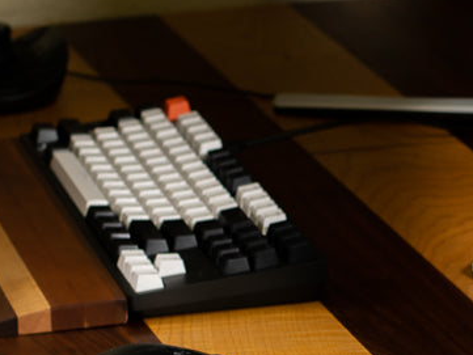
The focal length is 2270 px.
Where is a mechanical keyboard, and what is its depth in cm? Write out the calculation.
Pixel: (174, 211)
Endpoints: (37, 127), (308, 299)
Size in the image = √((308 - 37)² + (299 - 127)²) = 321 px
True size ≈ 20.4 cm
Distance from the camera = focal length · true size / size in the image = 2270 · 20.4 / 321 = 144.3 cm
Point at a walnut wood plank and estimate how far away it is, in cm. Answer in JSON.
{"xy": [9, 241], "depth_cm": 141.5}
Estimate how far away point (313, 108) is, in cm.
169.4
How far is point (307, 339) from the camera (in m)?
1.35
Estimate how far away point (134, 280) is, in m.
1.36
